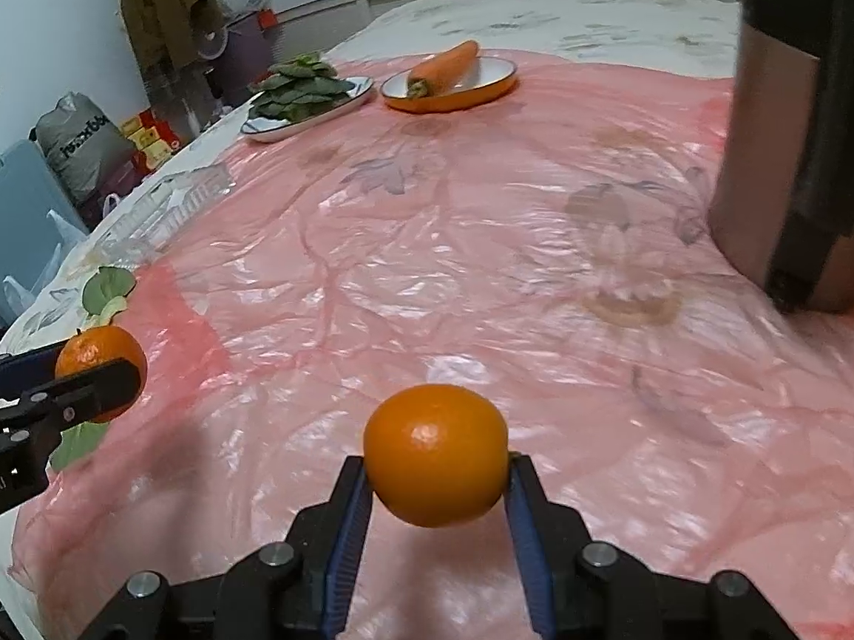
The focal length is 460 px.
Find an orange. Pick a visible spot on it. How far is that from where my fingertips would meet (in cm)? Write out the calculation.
Where the fingertips would meet: at (440, 474), depth ≈ 12.9 cm
Orange: at (435, 442), depth ≈ 10.3 cm
Forward = object depth − fingertip depth = 10.3 − 12.9 = -2.6 cm
Right of the fingertips ≈ -0.2 cm
Down from the fingertips ≈ -1.5 cm
Straight-line distance = √(forward² + right² + down²) = √((-2.6)² + (-0.2)² + (-1.5)²) = 3.0 cm
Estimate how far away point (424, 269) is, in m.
0.271
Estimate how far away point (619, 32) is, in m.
0.621
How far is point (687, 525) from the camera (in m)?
0.137
